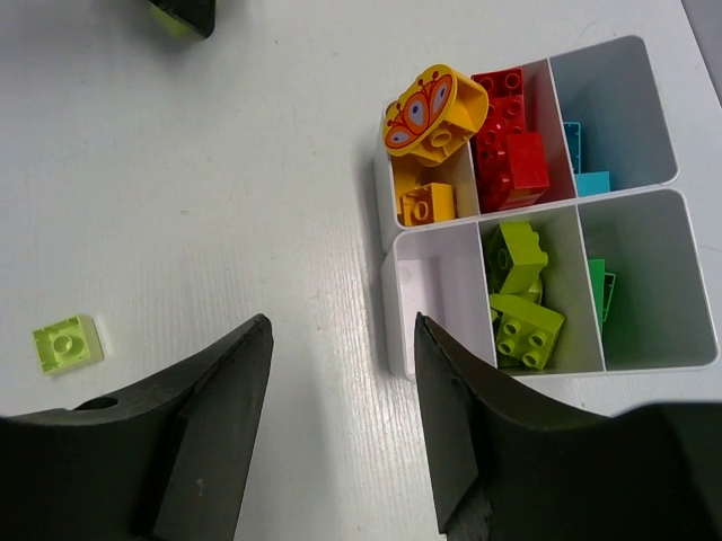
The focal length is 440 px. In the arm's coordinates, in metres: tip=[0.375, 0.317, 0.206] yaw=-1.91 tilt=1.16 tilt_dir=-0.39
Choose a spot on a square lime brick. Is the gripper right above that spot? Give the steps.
Square lime brick: pixel (65, 344)
Where the gripper would land: (323, 364)
Gap right in the image ≈ -0.177 m
Gap up in the image ≈ 0.010 m
Image right, in the arm's axes = (cos(yaw), sin(yaw)) = (cos(-1.91), sin(-1.91)) = (-0.333, -0.943)
Image up, in the arm's axes = (-sin(yaw), cos(yaw)) = (0.943, -0.333)
Move = gap right · image right + gap up · image up = -0.177 · (-0.333, -0.943) + 0.010 · (0.943, -0.333) = (0.068, 0.164) m
New position = tip + move = (0.375, 0.317) + (0.068, 0.164) = (0.443, 0.481) m
Length of the move = √(0.068² + 0.164²) = 0.178 m
Lined up (within 0.02 m)? 0.178 ≥ 0.02, so no
